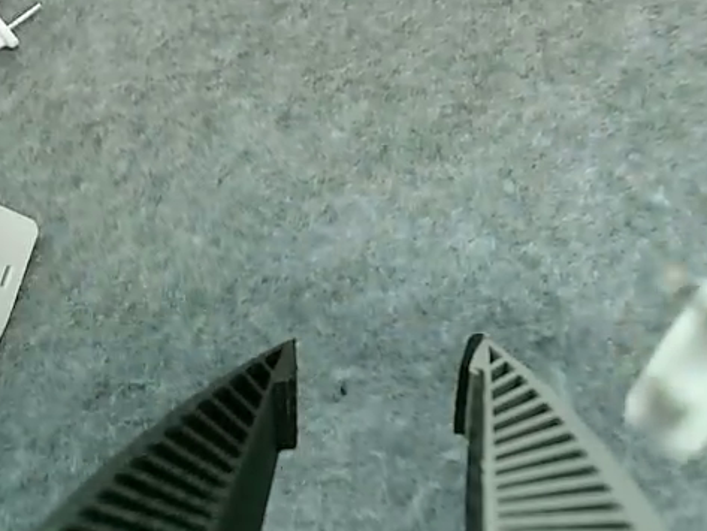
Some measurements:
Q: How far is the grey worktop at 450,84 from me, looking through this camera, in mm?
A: About 212 millimeters.
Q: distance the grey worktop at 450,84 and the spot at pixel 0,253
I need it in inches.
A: 5.7 inches or so.
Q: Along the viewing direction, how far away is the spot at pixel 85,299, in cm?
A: Maybe 20.9 centimeters.
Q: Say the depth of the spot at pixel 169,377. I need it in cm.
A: I'd estimate 19.5 centimeters.
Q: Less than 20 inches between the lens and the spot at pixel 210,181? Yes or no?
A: yes
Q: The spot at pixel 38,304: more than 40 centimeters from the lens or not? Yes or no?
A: no
